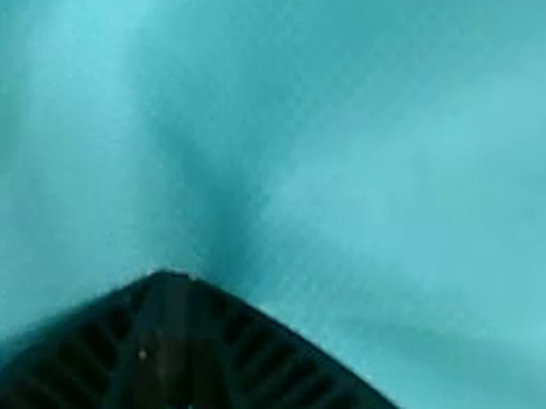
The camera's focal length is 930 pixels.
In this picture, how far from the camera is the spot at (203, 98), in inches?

approx. 4.7 inches

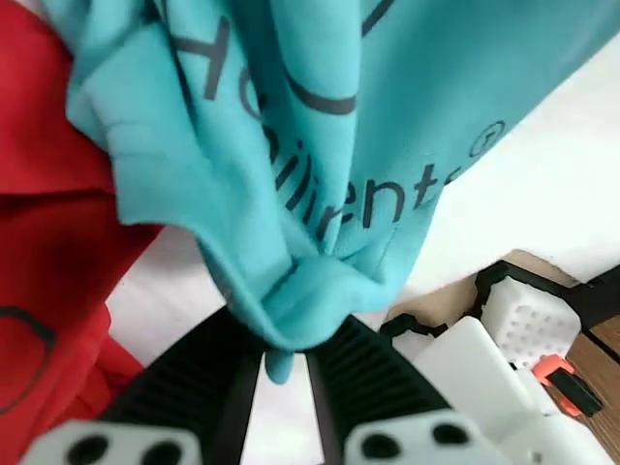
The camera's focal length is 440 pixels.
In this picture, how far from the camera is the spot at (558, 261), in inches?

approx. 8.5 inches

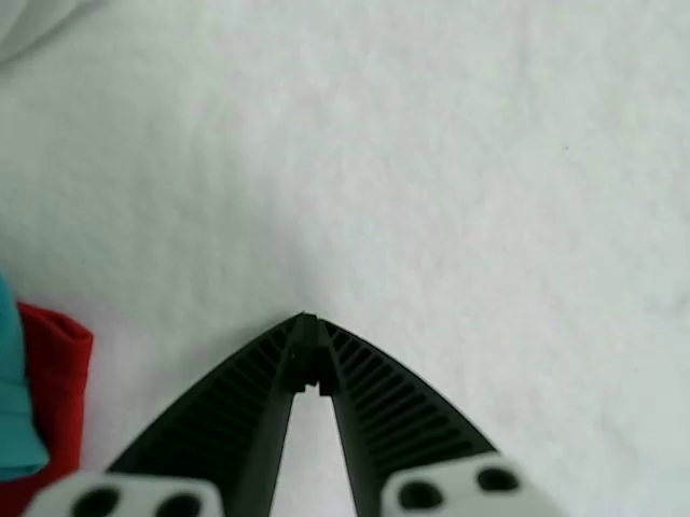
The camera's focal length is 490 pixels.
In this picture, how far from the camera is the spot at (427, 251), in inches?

approx. 5.5 inches

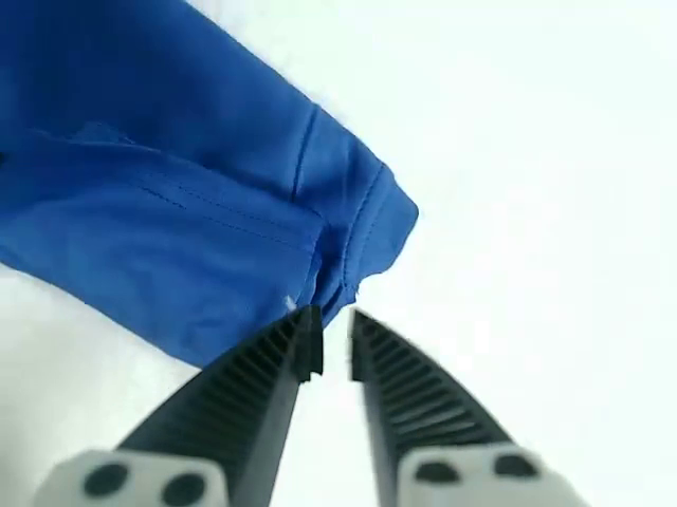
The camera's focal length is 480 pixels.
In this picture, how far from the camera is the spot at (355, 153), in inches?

approx. 8.1 inches

